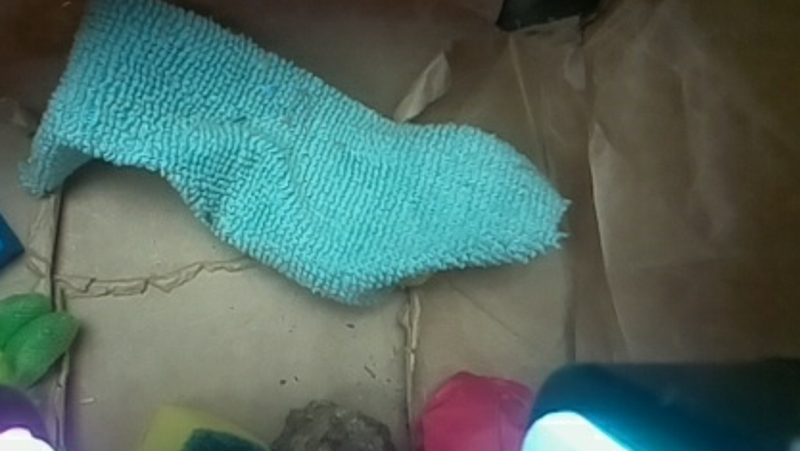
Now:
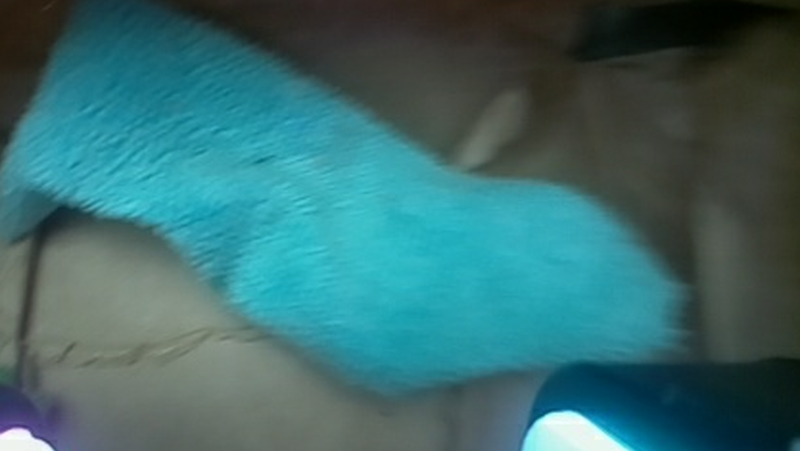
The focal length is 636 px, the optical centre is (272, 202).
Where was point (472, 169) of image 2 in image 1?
[408, 120]
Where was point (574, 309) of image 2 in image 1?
[483, 221]
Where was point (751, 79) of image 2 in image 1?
[621, 38]
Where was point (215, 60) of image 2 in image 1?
[200, 41]
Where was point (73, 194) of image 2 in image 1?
[97, 147]
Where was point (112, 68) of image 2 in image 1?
[121, 50]
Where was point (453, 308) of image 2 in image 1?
[391, 224]
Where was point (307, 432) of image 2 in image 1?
[287, 341]
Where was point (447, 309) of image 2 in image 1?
[387, 225]
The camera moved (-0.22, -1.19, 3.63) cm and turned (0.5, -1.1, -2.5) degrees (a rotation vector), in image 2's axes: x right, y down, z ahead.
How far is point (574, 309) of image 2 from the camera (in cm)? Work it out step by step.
In image 1: (483, 221)
Lens distortion: small
Corrected for the turn = (483, 221) rotated by (-0.5, 1.1, 2.5) degrees = (496, 236)
Disparity in x = 496 - 574 = -78 px
Pixels from centre = 496 - 272 = 224 px
Depth = (focal length * move right - pixels from centre * move ahead) / disparity = (636 * (-0.22) - 224 * 3.63) / (-78) = (-139.92 - 813.12) / (-78) = -953.04 / (-78) = 12.2 cm
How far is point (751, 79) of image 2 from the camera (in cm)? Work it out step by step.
In image 1: (621, 38)
Lens distortion: too large to triangulate
Estimated depth: about 12.4 cm
